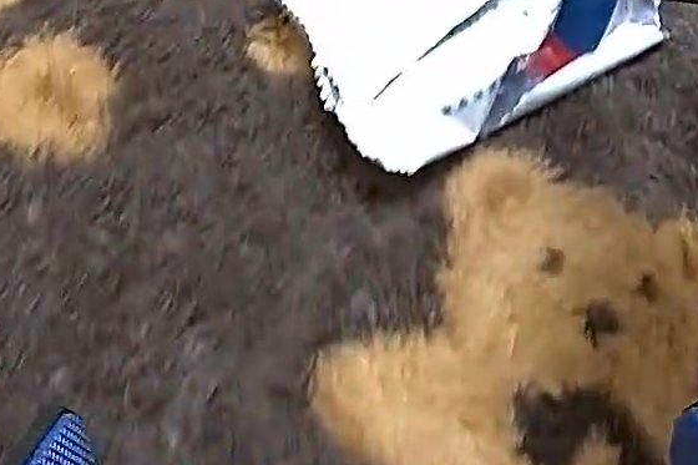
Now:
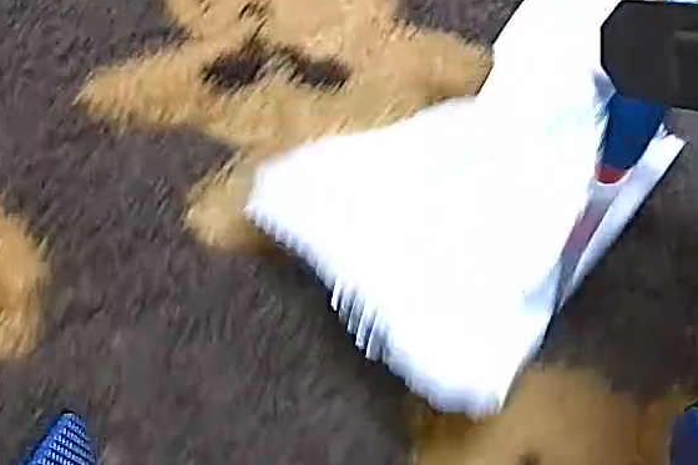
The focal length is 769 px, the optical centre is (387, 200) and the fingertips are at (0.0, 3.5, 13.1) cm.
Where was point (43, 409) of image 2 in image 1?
[108, 202]
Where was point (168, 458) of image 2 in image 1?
[227, 235]
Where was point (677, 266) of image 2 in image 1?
[682, 118]
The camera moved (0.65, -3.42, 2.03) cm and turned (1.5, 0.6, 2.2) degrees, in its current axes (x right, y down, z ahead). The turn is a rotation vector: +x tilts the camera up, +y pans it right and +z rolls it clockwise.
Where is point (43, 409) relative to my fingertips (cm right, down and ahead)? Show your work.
Match in image 1: (108, 202)
Lens distortion: too large to triangulate
Depth ≈ 13.2 cm
Right of the camera ≈ -6.6 cm
Down from the camera ≈ 4.0 cm
From the fingertips = (right, down, depth) − fingertips = (-6.6, 4.0, 13.2) − (0.0, 3.5, 13.1) = (-6.6, 0.5, 0.1) cm
Would closing now pinch that exact spot? no
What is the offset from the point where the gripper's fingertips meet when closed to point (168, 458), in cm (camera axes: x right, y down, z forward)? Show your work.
Match in image 1: (227, 235)
Lens distortion: too large to triangulate
Depth ≈ 13.0 cm
Right of the camera ≈ -4.0 cm
Down from the camera ≈ 4.7 cm
From the fingertips = (right, down, depth) − fingertips = (-4.0, 4.7, 13.0) − (0.0, 3.5, 13.1) = (-4.0, 1.2, -0.1) cm
Would closing now pinch that exact spot? maybe
